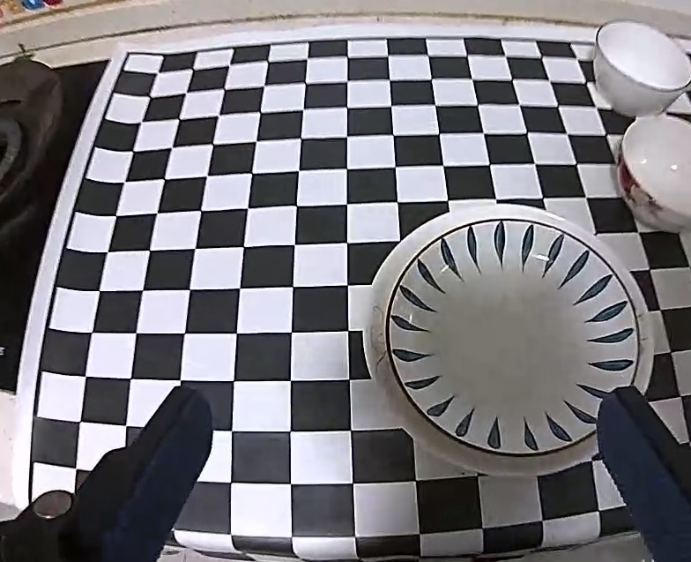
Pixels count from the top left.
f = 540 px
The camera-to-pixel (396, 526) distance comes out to 36.9 cm.
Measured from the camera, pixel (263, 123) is 54.8 cm away.
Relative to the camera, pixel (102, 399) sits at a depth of 42.5 cm.
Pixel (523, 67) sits 56.8 cm from the camera.
